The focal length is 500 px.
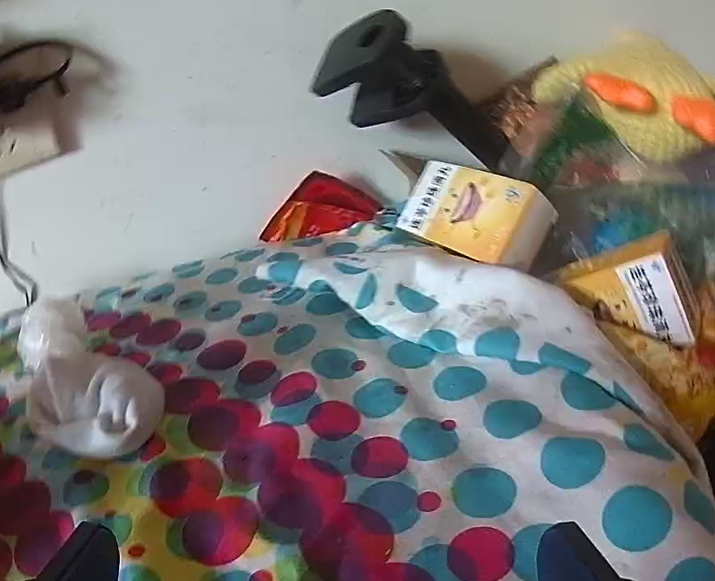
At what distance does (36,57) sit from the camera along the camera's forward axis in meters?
0.281

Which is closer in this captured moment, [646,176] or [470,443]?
[470,443]

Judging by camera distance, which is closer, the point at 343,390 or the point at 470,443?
the point at 470,443

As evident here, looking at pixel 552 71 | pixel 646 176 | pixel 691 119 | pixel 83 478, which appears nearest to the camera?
pixel 83 478

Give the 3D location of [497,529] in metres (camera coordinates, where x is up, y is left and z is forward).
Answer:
(-0.081, -0.050, 0.156)

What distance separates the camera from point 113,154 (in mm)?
338

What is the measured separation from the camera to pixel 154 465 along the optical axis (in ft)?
0.646

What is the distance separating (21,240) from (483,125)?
1.205 feet

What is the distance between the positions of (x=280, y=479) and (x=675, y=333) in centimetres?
20.3

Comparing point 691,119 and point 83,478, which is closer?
point 83,478

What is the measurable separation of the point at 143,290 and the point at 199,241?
0.061 metres

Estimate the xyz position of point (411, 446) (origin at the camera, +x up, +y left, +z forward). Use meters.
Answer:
(-0.063, -0.022, 0.196)

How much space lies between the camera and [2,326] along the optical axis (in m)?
0.339

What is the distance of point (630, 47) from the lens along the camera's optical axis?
0.303 metres

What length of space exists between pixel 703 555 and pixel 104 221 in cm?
41.8

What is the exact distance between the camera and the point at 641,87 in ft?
0.853

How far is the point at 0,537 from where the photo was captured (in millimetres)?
163

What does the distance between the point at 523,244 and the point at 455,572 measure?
0.582 feet

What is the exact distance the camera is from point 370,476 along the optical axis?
0.185 metres

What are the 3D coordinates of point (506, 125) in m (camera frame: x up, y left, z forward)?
(0.132, -0.115, 0.364)

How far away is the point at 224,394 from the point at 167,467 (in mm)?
51

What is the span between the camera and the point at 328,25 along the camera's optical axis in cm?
33.9

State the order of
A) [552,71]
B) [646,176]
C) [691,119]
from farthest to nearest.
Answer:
[552,71] → [646,176] → [691,119]
